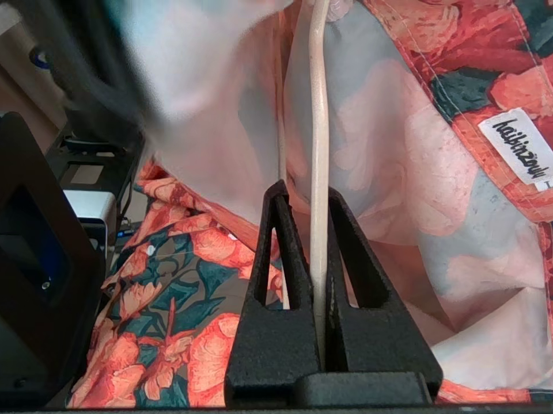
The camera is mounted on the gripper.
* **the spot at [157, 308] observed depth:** 37.0 centimetres
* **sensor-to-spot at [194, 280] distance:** 38.2 centimetres
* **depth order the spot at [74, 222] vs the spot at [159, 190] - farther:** The spot at [159, 190]
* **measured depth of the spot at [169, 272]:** 39.6 centimetres
